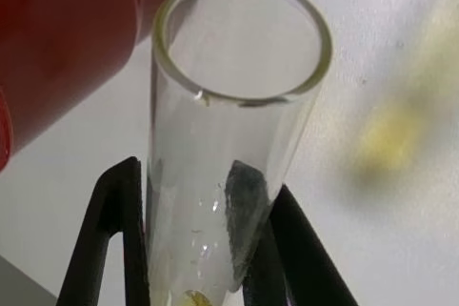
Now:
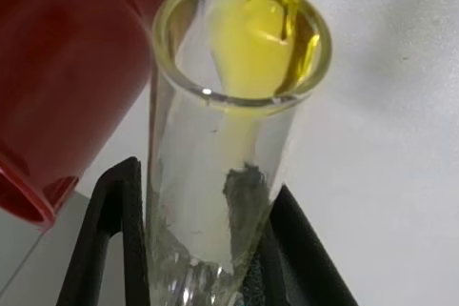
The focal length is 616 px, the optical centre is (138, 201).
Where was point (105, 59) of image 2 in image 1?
[101, 24]
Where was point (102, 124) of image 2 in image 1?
[82, 87]
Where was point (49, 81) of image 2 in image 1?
[50, 20]
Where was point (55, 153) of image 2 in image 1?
[38, 91]
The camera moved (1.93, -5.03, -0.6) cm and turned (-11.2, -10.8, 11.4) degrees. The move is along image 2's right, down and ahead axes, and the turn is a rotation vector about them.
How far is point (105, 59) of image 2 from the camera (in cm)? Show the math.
Match in image 1: (101, 24)
Lens distortion: small
Corrected for the turn = (101, 24) rotated by (11.2, 10.8, -11.4) degrees = (169, -116)
Parallax in y = -116 - 59 = -175 px
Pixels from centre = -116 - 201 = -317 px
Depth = (focal length · move down - pixels from centre · move ahead) / parallax = (616 · (-5.03) - (-317) · (-0.6)) / (-175) = (-3098.48 - 190.2) / (-175) = -3288.68 / (-175) = 18.8 cm
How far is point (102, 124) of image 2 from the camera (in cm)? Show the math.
Match in image 1: (82, 87)
Lens distortion: small
Corrected for the turn = (82, 87) rotated by (11.2, 10.8, -11.4) degrees = (163, -40)
Parallax in y = -40 - 124 = -164 px
Pixels from centre = -40 - 201 = -241 px
Depth = (focal length · move down - pixels from centre · move ahead) / parallax = (616 · (-5.03) - (-241) · (-0.6)) / (-164) = (-3098.48 - 144.6) / (-164) = -3243.08 / (-164) = 19.8 cm
